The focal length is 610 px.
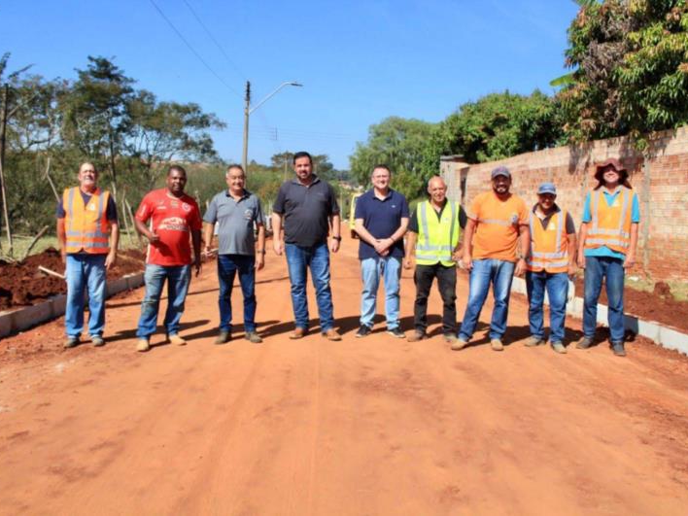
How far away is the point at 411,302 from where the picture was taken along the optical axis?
31.4 feet

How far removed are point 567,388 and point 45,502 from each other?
3.94 m

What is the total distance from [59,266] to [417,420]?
27.6ft

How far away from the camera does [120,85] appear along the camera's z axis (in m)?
28.5

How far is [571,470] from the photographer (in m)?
3.50

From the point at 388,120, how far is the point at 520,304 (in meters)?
50.7

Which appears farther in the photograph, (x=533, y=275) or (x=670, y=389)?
(x=533, y=275)

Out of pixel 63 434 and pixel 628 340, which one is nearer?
pixel 63 434

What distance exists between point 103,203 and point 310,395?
3.31m

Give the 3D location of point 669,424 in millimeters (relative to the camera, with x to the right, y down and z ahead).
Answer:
(2299, 1176, 4352)

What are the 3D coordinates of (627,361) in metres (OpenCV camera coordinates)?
(2.85, 1.04, 6.18)

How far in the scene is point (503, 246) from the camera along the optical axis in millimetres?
6316

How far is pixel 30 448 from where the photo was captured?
3761mm

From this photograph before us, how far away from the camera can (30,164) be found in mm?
22174

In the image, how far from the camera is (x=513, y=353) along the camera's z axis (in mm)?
6282

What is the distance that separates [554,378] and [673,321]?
310cm

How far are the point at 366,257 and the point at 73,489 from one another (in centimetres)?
407

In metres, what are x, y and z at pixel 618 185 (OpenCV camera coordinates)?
(2.86, -0.76, 6.40)

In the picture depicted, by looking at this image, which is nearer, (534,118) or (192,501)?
(192,501)

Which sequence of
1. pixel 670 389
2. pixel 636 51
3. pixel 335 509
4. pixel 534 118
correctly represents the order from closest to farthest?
pixel 335 509 → pixel 670 389 → pixel 636 51 → pixel 534 118

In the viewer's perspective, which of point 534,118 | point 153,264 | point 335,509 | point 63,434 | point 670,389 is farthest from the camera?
point 534,118

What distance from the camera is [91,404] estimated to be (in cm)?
456

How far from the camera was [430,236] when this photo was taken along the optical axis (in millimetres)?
6517
